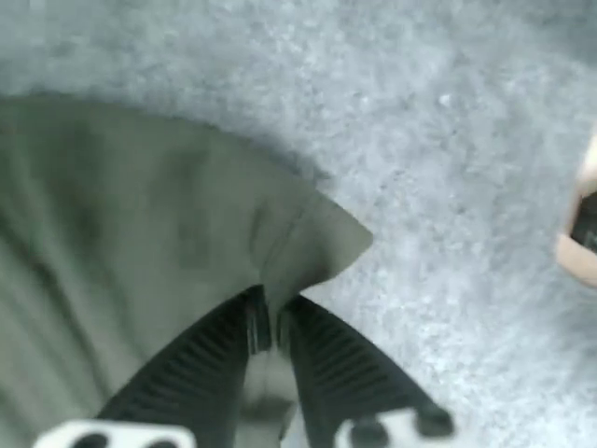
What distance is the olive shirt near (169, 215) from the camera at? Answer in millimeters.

about 117 millimeters

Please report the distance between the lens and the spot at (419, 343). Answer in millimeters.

about 148 millimeters

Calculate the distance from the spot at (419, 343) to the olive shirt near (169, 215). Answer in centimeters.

about 9.5 centimeters

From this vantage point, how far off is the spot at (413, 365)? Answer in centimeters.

about 15.2 centimeters

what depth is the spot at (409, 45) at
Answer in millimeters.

about 106 millimeters

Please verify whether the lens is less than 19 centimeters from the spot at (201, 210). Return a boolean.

true

